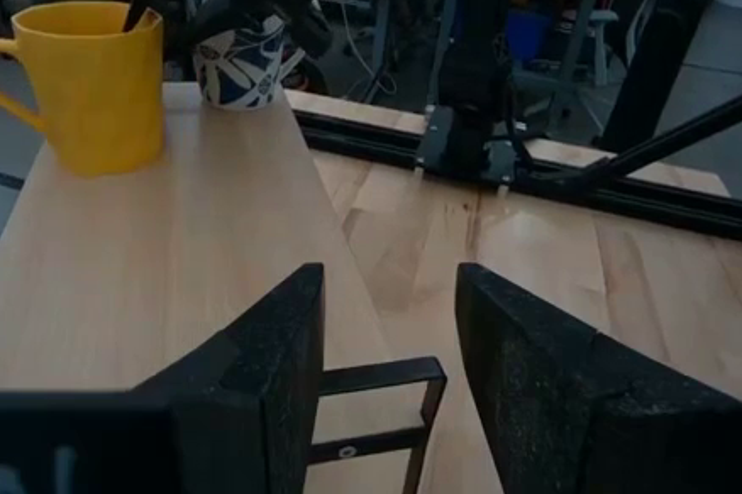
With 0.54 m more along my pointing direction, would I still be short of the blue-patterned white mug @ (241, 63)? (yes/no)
no
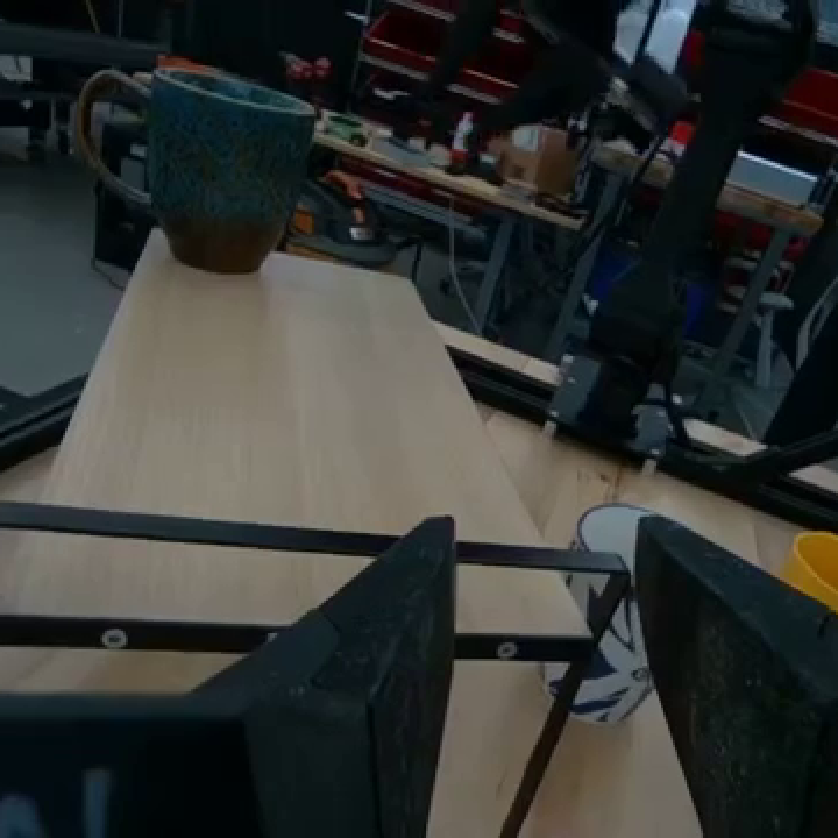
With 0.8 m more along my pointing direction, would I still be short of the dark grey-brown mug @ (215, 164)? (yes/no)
no
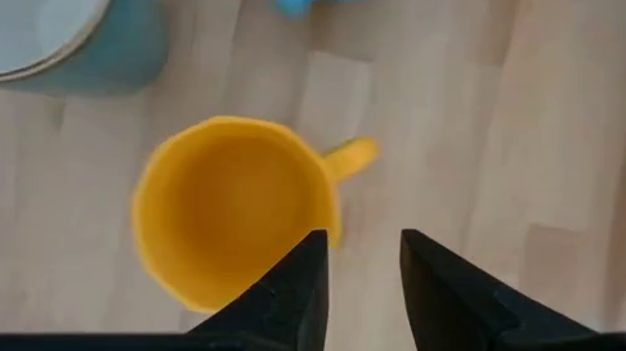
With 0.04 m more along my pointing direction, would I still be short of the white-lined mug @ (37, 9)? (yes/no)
yes
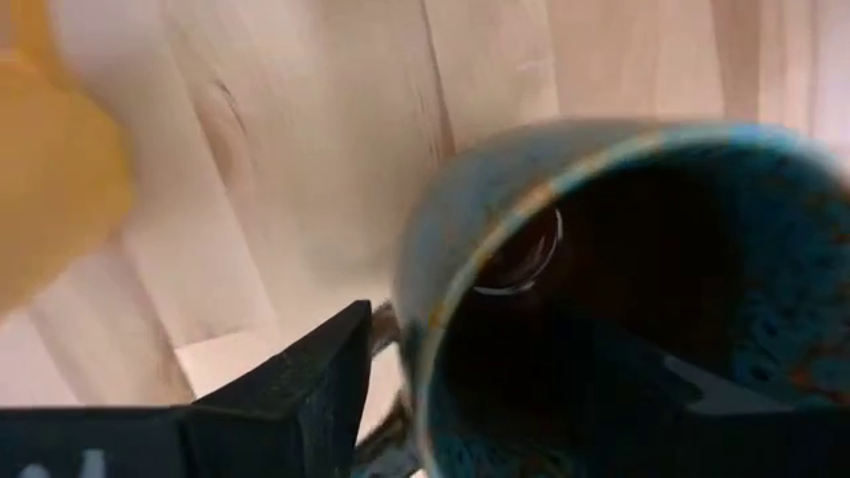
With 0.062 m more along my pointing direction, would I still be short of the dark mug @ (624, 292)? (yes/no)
no
